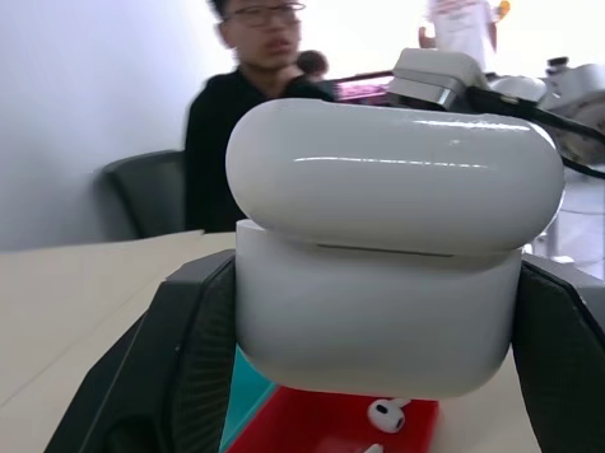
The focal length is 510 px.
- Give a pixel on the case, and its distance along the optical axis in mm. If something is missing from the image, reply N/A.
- (395,248), 82 millimetres
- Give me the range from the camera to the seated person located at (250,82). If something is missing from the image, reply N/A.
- Looks like 951 millimetres.
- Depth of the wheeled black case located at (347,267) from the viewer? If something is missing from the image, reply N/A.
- N/A
